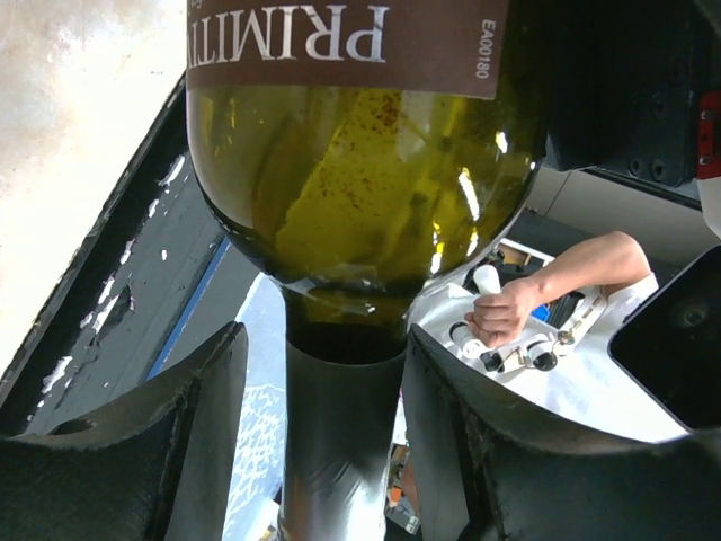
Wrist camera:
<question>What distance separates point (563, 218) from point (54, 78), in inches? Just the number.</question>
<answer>180.8</answer>
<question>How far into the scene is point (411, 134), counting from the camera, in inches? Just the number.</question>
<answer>2.9</answer>
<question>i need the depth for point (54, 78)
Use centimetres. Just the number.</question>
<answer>13.3</answer>
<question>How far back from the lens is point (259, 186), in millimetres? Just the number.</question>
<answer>81</answer>
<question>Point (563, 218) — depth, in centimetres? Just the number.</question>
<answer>432.6</answer>
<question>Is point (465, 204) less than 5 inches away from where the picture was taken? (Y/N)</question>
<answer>Y</answer>
